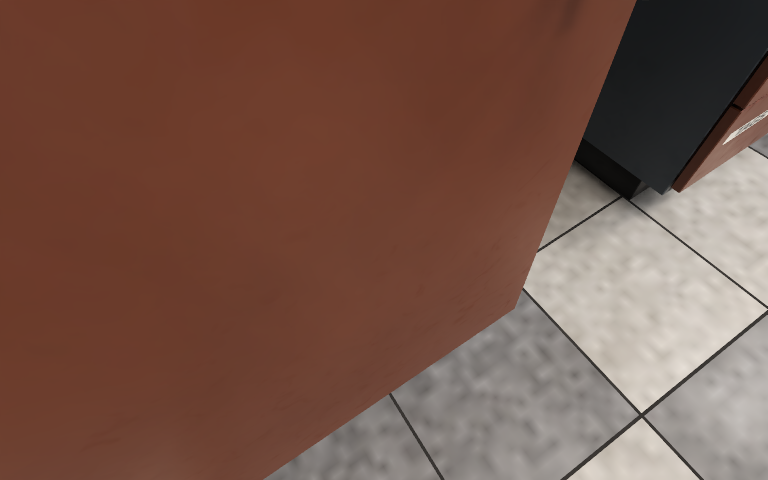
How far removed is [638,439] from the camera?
2.006 ft

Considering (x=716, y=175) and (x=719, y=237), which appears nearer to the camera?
(x=719, y=237)

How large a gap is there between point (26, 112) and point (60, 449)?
0.233m

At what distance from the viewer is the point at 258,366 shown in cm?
32.4

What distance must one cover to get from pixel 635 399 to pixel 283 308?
1.999ft

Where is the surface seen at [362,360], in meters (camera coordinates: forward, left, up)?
(0.441, 0.023, -0.127)

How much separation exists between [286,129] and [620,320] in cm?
71.1

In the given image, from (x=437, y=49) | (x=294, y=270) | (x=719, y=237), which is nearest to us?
(x=437, y=49)

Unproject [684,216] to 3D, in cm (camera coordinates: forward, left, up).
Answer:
(80.4, -57.7, 4.5)

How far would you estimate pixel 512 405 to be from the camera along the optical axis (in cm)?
65.4

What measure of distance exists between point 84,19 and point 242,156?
7.1 centimetres

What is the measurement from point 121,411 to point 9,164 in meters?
0.193

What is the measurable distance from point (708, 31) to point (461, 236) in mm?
488

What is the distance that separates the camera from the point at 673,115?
0.647m

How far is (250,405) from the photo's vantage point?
36.7 cm

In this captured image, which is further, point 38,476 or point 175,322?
point 38,476

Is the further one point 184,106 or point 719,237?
point 719,237

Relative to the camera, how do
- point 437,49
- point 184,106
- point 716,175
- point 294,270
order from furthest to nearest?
point 716,175
point 294,270
point 437,49
point 184,106

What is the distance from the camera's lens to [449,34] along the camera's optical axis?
7.70 inches

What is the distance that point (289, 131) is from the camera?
185 millimetres

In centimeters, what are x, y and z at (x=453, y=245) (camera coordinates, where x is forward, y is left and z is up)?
(36.3, -6.0, -0.5)

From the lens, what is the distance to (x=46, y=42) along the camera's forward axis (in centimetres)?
11.8

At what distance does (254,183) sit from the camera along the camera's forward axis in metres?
0.195
